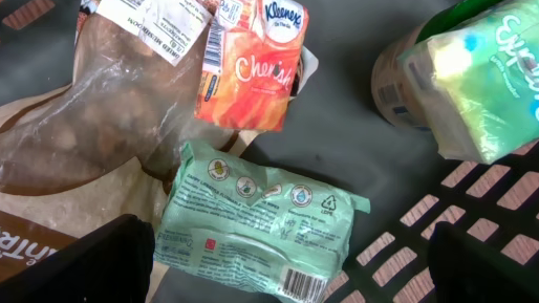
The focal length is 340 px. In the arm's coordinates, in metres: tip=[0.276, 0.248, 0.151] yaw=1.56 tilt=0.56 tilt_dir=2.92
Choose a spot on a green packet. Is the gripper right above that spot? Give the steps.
Green packet: at (255, 231)
Going straight down, the gripper lands at: (262, 188)
Error right in the image ≈ -0.004 m
Error up in the image ≈ -0.024 m
Image right, in the arm's axes = (cos(yaw), sin(yaw)) = (cos(1.56), sin(1.56)) = (0.011, 1.000)
Image up, in the arm's axes = (-sin(yaw), cos(yaw)) = (-1.000, 0.011)
Move = error right · image right + error up · image up = -0.004 · (0.011, 1.000) + (-0.024) · (-1.000, 0.011) = (0.024, -0.004) m
Goal = tip + move = (0.276, 0.248) + (0.024, -0.004) = (0.300, 0.244) m
Distance to move = √(0.024² + (-0.004)²) = 0.024 m
Lined up (within 0.02 m)? 0.024 ≥ 0.02, so no
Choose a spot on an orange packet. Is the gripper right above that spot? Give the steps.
Orange packet: at (259, 23)
Going straight down, the gripper lands at: (262, 188)
Error right in the image ≈ -0.005 m
Error up in the image ≈ 0.087 m
Image right, in the arm's axes = (cos(yaw), sin(yaw)) = (cos(1.56), sin(1.56)) = (0.011, 1.000)
Image up, in the arm's axes = (-sin(yaw), cos(yaw)) = (-1.000, 0.011)
Move = error right · image right + error up · image up = -0.005 · (0.011, 1.000) + 0.087 · (-1.000, 0.011) = (-0.087, -0.004) m
Goal = tip + move = (0.276, 0.248) + (-0.087, -0.004) = (0.189, 0.244) m
Distance to move = √((-0.087)² + (-0.004)²) = 0.087 m
Lined up (within 0.02 m)? 0.087 ≥ 0.02, so no
